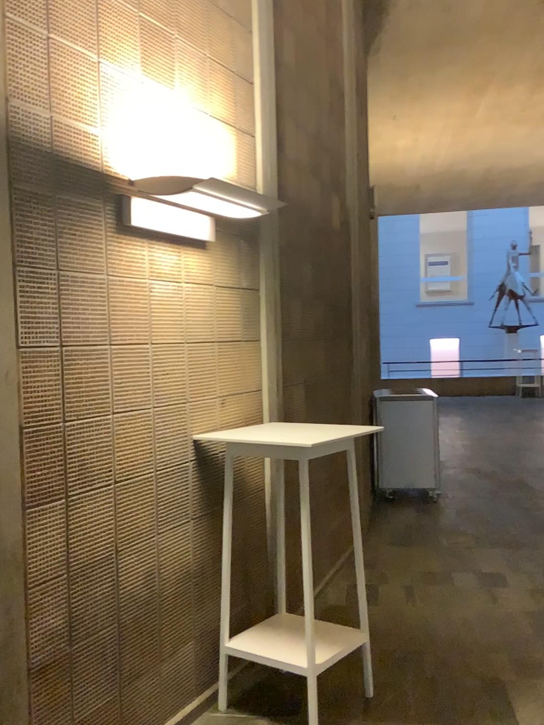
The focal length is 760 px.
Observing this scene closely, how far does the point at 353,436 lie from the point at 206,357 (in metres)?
0.73

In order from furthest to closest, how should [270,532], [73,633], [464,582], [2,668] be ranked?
[464,582], [270,532], [73,633], [2,668]

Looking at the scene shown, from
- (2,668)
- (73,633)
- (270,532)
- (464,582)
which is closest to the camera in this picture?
(2,668)

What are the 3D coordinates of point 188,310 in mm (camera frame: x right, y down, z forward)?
(-358, -222, 3250)

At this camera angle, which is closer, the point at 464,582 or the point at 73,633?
the point at 73,633

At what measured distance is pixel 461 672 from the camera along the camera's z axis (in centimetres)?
354

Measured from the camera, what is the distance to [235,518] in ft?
11.9

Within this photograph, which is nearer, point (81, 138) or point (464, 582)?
point (81, 138)

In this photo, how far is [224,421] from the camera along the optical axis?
3.53m

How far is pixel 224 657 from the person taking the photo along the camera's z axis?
11.1 ft

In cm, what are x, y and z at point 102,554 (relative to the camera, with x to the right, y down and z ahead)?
(-60, 68, 269)

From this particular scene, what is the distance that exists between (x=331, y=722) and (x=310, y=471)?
1009mm

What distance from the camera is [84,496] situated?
8.56ft

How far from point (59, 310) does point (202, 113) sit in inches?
52.5

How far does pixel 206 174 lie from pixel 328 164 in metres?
1.65

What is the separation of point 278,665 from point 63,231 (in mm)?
1802

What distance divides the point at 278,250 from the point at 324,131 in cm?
106

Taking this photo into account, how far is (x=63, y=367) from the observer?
8.27ft

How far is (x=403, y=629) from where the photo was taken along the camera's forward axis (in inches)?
159

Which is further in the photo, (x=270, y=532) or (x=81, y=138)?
(x=270, y=532)

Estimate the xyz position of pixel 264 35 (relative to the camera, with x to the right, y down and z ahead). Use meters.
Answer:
(-0.04, -1.70, 3.95)

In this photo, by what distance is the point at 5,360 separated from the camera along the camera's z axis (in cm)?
226

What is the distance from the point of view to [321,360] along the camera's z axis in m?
4.60
